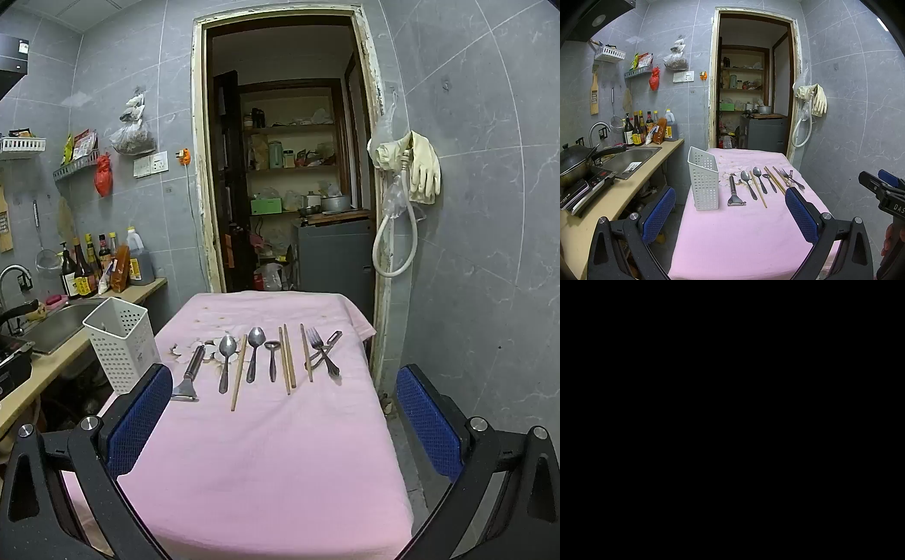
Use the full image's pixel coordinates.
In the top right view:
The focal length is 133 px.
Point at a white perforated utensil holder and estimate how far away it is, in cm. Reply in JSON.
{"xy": [704, 182], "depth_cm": 33.2}
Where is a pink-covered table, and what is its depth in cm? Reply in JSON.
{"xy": [732, 237], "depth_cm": 28.2}
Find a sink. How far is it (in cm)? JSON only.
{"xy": [631, 159], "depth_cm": 79.3}
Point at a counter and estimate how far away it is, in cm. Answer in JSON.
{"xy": [625, 194], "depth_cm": 36.1}
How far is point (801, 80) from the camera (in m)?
0.852
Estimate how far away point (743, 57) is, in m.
1.952
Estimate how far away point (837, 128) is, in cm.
64.8
